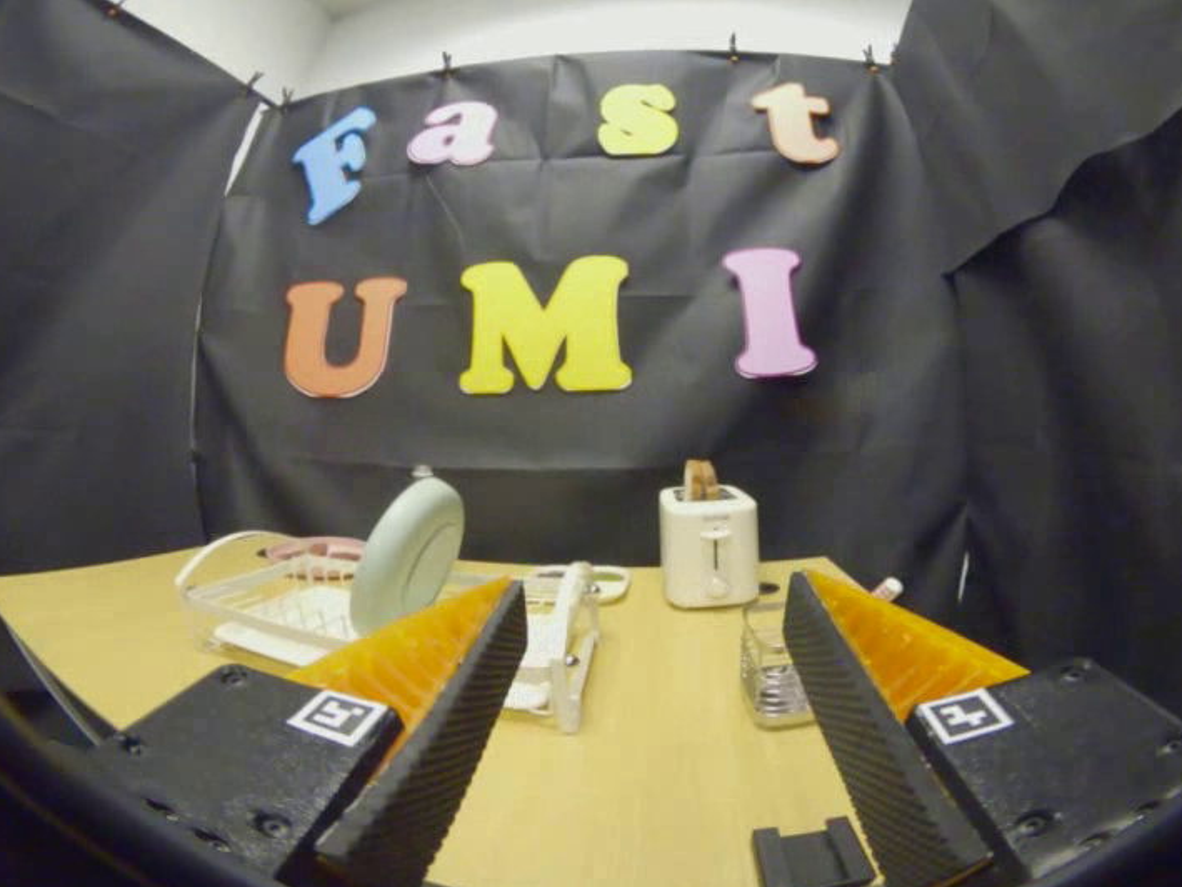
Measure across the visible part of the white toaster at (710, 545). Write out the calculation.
Actual size ~ 12.1 cm
Edges: (660, 547), (755, 544)
Size in pixels = sqrt((755 - 660)**2 + (547 - 544)**2) = 95 px
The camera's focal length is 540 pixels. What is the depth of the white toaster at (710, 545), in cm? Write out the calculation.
Depth = focal length * actual size / size in pixels = 540 * 12.1 / 95 = 68.8 cm
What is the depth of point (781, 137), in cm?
115.8
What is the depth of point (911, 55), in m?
1.00
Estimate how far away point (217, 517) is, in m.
0.87
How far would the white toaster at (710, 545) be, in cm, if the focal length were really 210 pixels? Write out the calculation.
Depth = focal length * actual size / size in pixels = 210 * 12.1 / 95 = 26.7 cm
